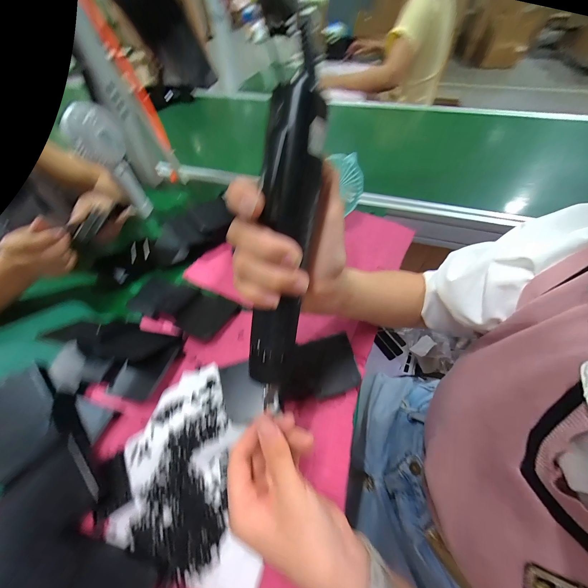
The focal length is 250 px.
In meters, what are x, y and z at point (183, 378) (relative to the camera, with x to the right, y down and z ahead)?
(-0.139, 0.106, 0.310)

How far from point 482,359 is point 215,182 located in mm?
639

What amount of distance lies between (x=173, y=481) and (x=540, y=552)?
0.995ft

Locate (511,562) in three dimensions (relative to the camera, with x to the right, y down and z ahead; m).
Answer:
(0.168, 0.208, 0.191)

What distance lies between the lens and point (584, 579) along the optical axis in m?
0.148

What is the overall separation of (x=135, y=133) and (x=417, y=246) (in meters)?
0.676

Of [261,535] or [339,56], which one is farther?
[339,56]

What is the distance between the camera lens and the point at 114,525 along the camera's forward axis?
0.755 ft

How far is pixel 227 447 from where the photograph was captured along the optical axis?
266 mm

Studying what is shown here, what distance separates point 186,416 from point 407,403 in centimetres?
35.3

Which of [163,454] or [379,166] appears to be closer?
[163,454]

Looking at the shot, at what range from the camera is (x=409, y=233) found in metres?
0.489

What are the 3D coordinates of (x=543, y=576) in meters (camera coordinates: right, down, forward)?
(0.166, 0.187, 0.164)

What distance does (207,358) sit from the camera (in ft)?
1.062

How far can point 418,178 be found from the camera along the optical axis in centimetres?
95.8

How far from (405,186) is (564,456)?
41.54 inches

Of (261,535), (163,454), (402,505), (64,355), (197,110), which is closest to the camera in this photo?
(261,535)

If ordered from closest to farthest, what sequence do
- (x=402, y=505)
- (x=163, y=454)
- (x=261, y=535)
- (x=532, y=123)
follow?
(x=261, y=535) < (x=163, y=454) < (x=402, y=505) < (x=532, y=123)

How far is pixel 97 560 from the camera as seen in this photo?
0.217 m

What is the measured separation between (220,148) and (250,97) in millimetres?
287

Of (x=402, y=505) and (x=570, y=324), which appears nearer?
(x=570, y=324)

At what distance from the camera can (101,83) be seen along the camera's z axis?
456 millimetres

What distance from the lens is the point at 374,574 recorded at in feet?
0.573
